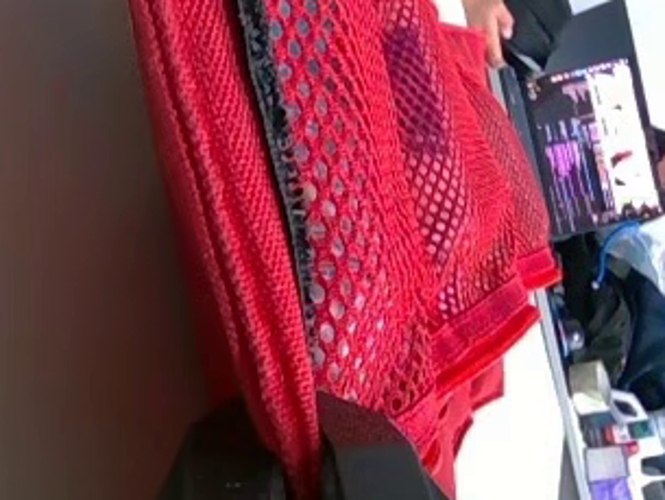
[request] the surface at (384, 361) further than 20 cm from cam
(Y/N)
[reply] N
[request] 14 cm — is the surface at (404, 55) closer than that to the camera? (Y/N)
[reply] N
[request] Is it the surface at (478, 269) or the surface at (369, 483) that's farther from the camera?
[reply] The surface at (478, 269) is farther.
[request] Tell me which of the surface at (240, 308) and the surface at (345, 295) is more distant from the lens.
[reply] The surface at (345, 295) is the farther one.
